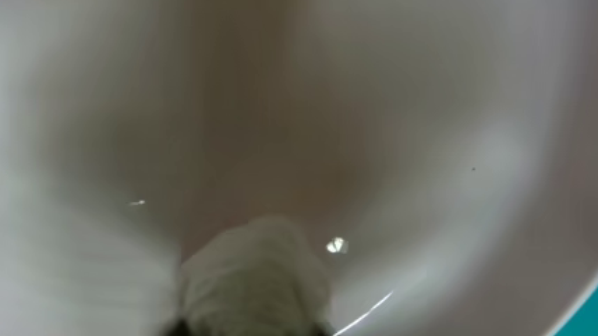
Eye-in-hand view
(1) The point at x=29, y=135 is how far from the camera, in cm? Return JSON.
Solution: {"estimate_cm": 8.9}
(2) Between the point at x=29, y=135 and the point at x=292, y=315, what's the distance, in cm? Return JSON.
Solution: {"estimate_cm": 6.5}
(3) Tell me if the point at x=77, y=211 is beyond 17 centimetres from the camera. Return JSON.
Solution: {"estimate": false}
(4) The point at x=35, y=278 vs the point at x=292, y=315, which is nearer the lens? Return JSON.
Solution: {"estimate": "point at x=292, y=315"}
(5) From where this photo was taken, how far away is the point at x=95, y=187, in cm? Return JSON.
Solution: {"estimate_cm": 9.1}
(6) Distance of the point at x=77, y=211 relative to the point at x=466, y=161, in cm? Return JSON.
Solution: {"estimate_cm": 8.0}
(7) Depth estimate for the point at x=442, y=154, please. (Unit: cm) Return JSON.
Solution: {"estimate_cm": 8.9}
